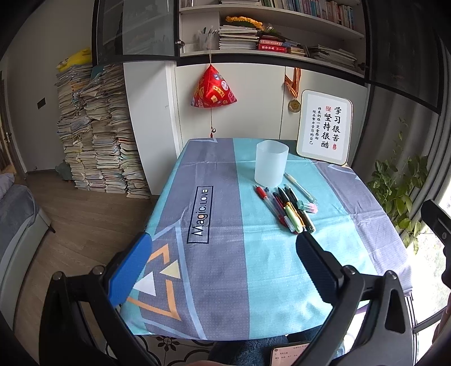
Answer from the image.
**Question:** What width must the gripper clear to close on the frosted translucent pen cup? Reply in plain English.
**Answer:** I'd put it at 0.072 metres.

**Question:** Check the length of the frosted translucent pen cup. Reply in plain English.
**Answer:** close to 0.117 metres

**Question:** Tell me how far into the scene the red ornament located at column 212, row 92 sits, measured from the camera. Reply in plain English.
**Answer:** Roughly 0.609 metres.

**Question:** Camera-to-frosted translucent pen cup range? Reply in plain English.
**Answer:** It's about 0.362 metres away.

